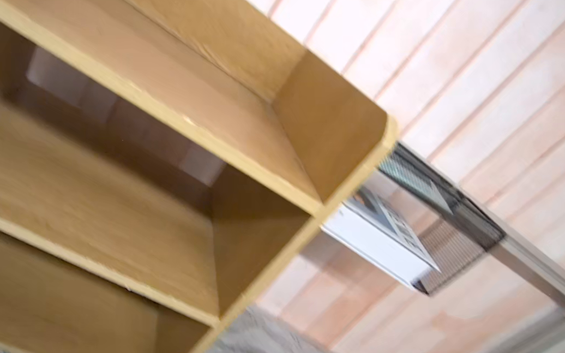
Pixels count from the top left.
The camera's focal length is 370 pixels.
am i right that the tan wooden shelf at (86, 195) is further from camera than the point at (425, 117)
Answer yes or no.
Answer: no
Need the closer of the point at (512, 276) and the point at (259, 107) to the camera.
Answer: the point at (259, 107)
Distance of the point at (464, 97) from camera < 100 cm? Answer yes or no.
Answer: yes
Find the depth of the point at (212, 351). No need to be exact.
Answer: 54 cm
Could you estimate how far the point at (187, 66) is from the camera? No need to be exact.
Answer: 38 cm
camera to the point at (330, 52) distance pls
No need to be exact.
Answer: 61 cm
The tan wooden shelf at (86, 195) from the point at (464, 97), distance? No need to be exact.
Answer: 58 cm
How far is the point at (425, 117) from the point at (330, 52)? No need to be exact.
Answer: 19 cm
